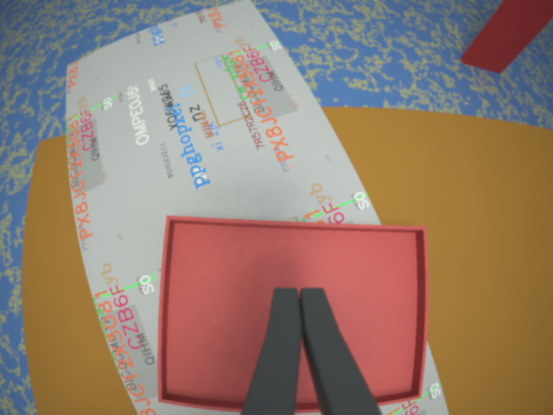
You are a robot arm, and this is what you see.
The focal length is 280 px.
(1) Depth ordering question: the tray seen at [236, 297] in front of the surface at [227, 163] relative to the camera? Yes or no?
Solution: yes
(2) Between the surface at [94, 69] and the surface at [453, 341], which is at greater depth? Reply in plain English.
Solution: I'd go with the surface at [94, 69].
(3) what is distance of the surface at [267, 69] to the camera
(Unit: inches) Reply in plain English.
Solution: It's about 9.5 inches away.
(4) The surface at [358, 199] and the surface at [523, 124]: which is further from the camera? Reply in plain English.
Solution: The farther one is the surface at [523, 124].
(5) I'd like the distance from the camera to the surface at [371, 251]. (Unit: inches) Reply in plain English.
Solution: Around 7.9 inches.
